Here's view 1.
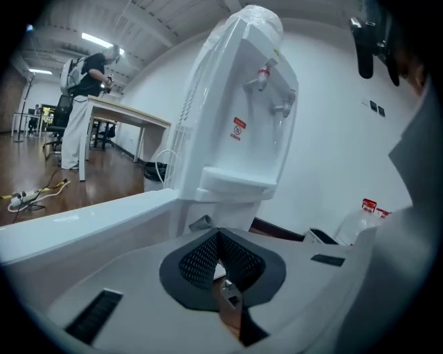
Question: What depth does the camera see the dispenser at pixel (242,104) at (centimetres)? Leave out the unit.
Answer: 18.9

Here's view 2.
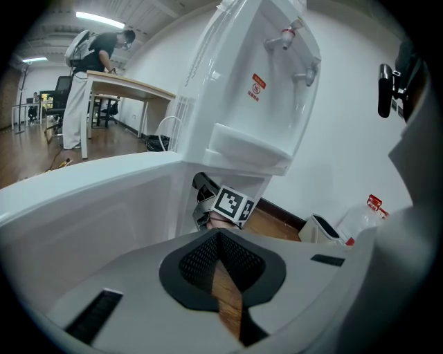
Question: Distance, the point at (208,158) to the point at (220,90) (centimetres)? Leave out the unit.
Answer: 8.9

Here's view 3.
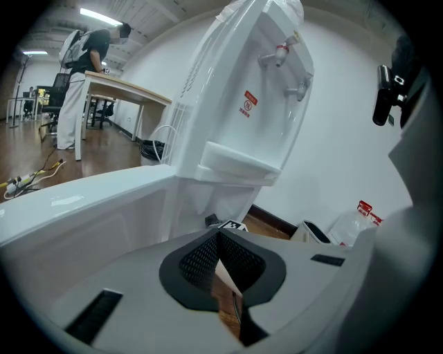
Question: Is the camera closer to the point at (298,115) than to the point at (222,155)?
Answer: No.

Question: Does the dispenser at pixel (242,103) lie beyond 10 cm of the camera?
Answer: Yes.

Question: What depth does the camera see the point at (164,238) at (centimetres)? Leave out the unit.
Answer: 19.7

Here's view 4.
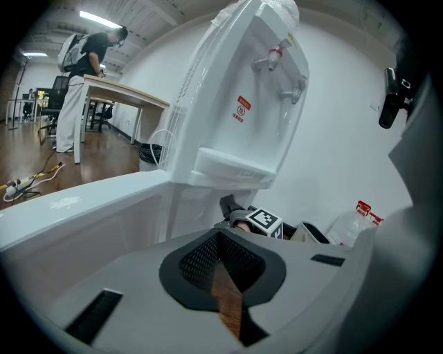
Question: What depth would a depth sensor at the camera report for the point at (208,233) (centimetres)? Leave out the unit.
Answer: 9.2

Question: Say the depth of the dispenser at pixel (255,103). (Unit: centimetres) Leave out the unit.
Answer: 18.1

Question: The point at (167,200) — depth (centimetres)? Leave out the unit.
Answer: 15.6

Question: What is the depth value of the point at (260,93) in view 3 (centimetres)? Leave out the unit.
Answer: 16.5

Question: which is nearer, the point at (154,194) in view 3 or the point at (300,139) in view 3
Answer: point at (154,194) in view 3

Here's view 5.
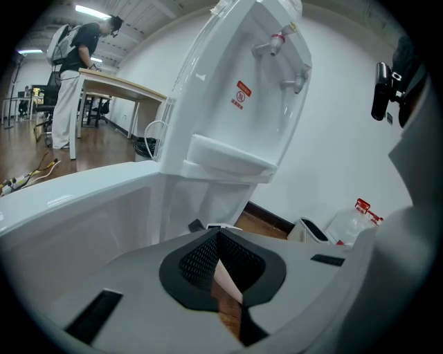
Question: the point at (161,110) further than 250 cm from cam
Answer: No.

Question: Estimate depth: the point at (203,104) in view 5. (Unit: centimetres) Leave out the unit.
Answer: 11.7

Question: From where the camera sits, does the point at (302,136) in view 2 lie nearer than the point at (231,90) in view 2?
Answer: No.

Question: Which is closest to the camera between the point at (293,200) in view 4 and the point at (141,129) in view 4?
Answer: point at (293,200) in view 4

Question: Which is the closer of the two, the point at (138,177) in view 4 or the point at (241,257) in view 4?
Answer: point at (241,257) in view 4

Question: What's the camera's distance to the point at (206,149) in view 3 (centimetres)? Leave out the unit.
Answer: 13.7

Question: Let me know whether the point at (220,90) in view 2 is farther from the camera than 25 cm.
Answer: No.

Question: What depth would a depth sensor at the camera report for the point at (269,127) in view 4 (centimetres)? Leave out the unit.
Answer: 22.8

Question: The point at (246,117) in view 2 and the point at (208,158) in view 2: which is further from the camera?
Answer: point at (246,117) in view 2

